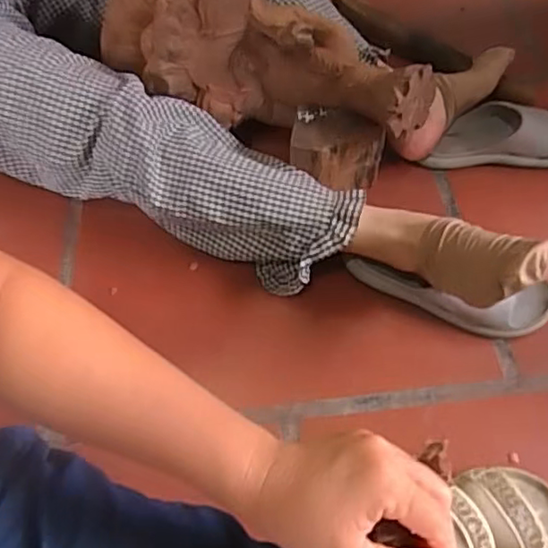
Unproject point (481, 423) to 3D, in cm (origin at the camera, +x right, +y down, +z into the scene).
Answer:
(22.2, 15.8, 63.4)

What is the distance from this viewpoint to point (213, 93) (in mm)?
742

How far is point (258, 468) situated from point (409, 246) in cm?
35.7

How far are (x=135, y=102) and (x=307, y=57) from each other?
0.705 ft

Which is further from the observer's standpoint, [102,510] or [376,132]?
[376,132]

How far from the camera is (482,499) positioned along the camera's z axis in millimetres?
553

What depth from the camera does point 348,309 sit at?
0.712 metres

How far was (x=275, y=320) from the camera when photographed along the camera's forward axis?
0.710m

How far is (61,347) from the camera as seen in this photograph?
354 mm

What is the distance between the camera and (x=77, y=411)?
0.351 meters

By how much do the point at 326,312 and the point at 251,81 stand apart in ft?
1.001

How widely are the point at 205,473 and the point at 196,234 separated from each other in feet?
1.345

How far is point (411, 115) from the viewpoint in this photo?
66.6 cm

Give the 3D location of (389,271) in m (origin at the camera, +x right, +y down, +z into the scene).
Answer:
(0.139, -0.003, 0.701)

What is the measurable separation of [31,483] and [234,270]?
37.9 centimetres

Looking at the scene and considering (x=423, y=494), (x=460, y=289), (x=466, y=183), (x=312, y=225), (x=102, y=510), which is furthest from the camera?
(x=466, y=183)

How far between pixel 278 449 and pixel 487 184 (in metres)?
0.609

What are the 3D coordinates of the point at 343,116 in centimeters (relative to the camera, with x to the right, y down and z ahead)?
(8.7, -19.6, 71.5)

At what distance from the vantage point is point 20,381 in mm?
346

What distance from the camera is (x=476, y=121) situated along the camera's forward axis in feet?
2.813

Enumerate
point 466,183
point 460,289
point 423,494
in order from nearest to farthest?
point 423,494 < point 460,289 < point 466,183

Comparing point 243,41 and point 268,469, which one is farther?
point 243,41

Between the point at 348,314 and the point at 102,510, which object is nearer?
the point at 102,510
